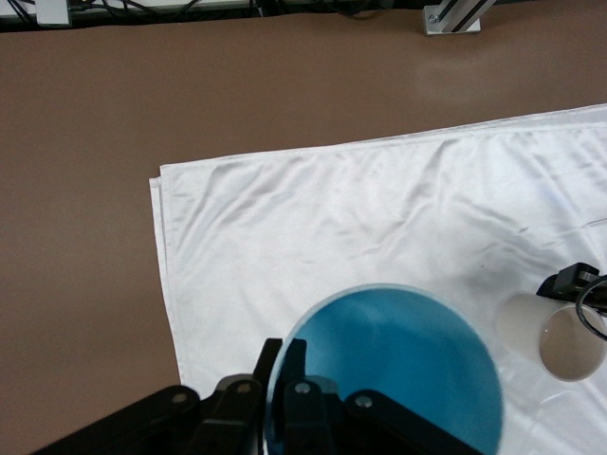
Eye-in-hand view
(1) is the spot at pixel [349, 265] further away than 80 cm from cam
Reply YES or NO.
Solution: NO
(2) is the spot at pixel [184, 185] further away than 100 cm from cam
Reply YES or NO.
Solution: NO
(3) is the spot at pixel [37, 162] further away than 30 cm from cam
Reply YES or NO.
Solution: YES
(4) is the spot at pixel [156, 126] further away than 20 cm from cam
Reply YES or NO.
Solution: YES
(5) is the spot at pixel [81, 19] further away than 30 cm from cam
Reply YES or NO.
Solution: YES
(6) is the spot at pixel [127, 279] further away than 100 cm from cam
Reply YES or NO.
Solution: NO
